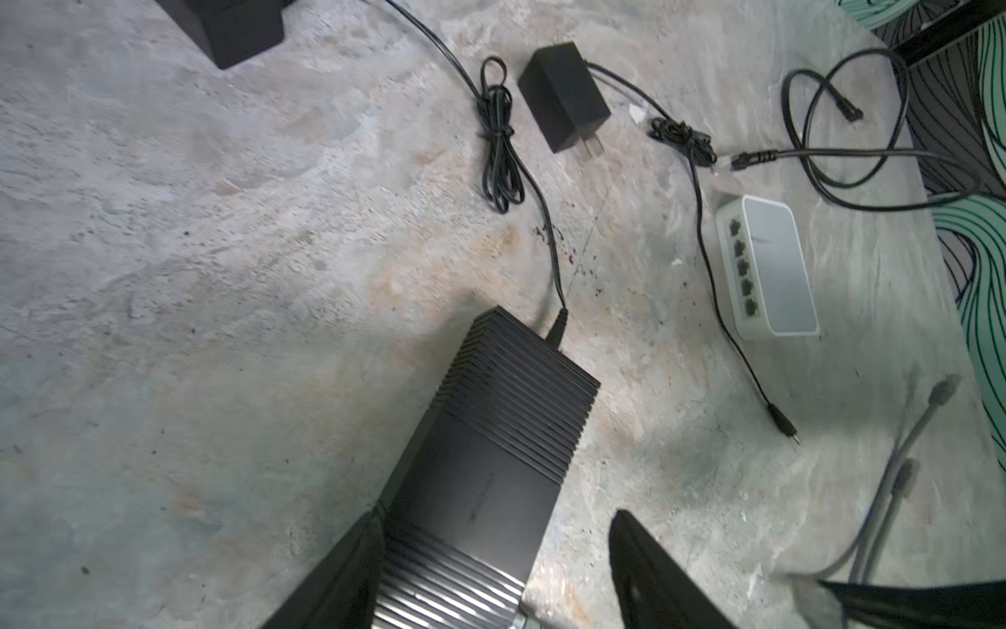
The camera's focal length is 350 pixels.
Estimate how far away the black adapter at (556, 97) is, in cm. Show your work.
Actual size ≈ 4.1 cm
Opposite edges: (531, 110), (593, 79)
Size in the image = sqrt((593 - 531)^2 + (110 - 79)^2) = 69 px
Depth = focal length * actual size / size in the image = 350 * 4.1 / 69 = 20.8 cm
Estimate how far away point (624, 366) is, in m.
0.22
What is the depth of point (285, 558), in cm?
13.4
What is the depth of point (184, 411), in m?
0.13
